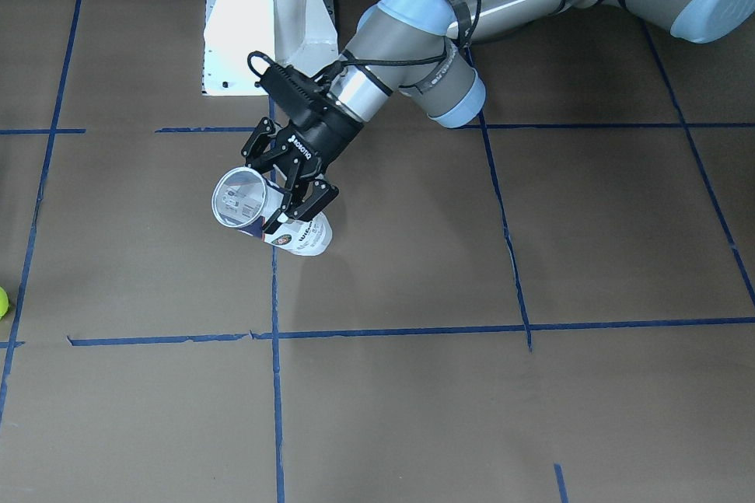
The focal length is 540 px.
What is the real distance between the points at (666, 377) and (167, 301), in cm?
78.7
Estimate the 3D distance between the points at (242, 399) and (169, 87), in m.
0.611
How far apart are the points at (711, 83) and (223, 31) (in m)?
0.986
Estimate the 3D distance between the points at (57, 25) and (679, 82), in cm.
125.3
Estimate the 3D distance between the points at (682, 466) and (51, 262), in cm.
100.6
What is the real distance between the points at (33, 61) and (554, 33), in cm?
105.4
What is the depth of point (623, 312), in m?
0.878
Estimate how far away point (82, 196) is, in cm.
91.9
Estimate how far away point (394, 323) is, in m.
0.851
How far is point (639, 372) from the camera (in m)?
0.837
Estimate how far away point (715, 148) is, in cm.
102.4
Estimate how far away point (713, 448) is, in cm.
78.9
